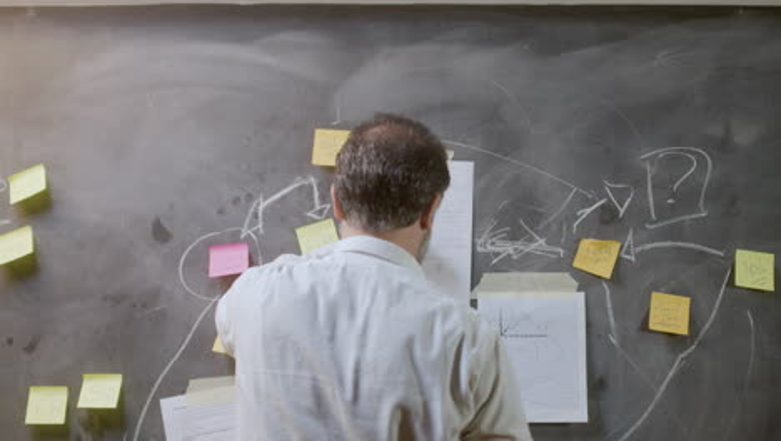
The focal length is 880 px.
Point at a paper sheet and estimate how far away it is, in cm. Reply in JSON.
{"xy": [453, 236], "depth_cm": 167.4}
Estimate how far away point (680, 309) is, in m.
1.68
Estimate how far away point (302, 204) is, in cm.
168.3
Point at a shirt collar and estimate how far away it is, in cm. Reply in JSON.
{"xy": [379, 251], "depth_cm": 129.2}
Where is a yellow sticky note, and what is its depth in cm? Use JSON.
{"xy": [598, 256], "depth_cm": 168.2}
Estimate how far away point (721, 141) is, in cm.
172.1
